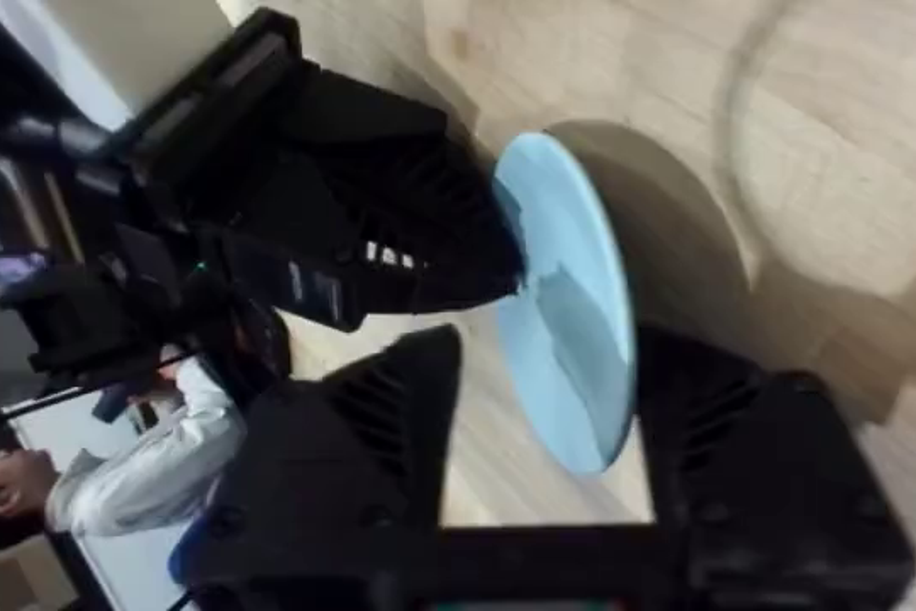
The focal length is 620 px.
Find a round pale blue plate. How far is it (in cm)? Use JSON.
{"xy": [564, 319], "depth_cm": 20.8}
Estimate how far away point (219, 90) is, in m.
0.20
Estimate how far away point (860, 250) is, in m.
0.16
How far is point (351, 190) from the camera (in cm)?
20.9
